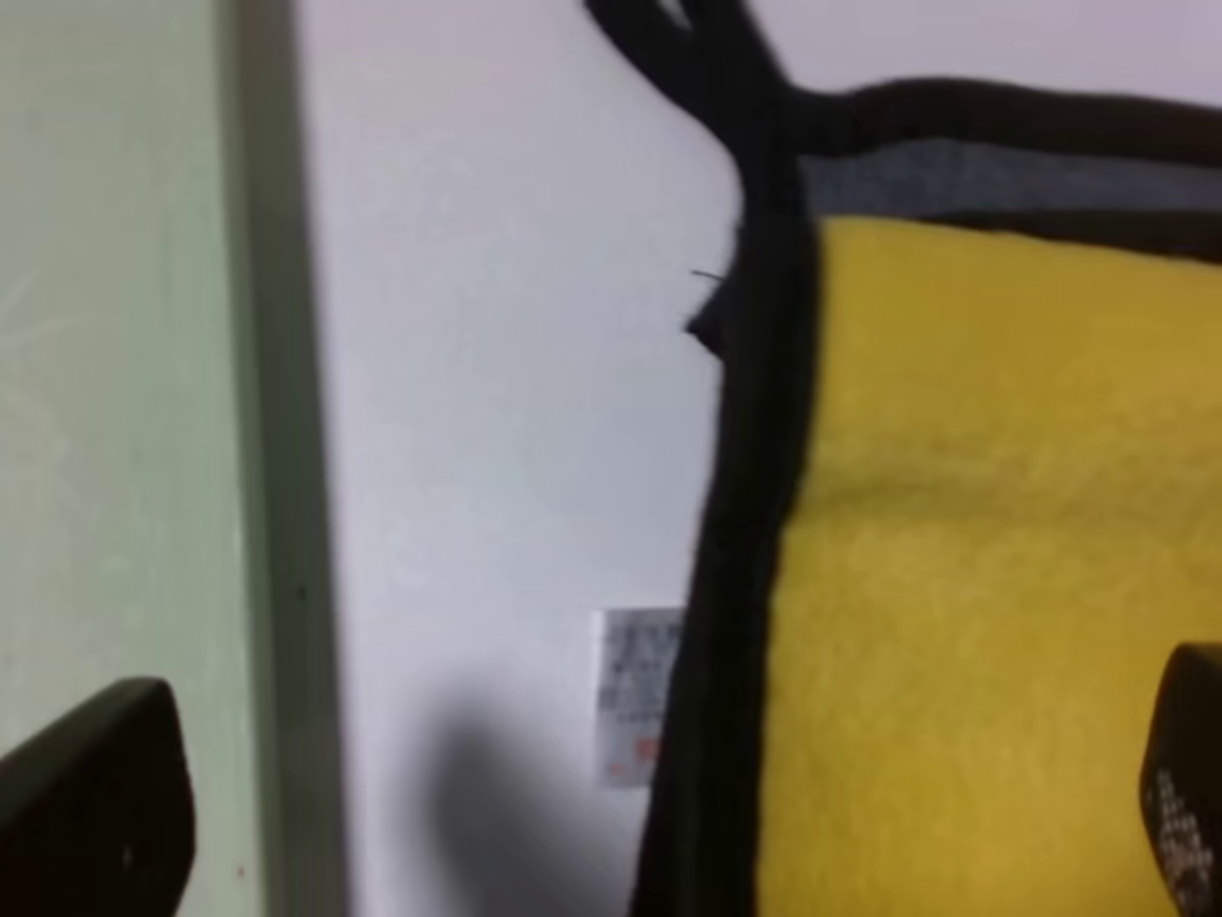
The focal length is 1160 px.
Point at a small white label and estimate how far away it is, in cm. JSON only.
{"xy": [640, 698], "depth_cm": 17.5}
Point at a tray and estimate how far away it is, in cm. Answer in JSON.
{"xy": [115, 383], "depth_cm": 19.1}
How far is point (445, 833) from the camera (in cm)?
17.6
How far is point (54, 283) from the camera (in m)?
0.194
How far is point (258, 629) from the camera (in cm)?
18.4
